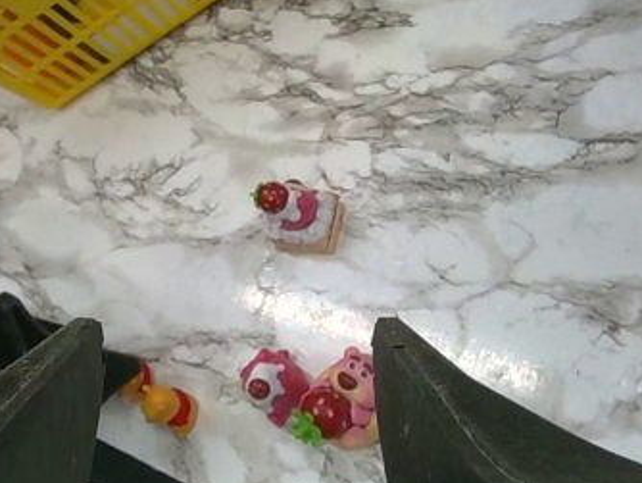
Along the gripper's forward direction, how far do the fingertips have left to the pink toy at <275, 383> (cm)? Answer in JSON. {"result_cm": 14.8}
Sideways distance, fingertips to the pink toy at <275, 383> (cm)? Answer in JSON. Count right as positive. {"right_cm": 1.3}
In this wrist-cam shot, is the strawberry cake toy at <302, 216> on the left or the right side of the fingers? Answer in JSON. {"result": "right"}
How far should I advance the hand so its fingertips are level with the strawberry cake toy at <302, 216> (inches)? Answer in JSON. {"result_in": 10.1}
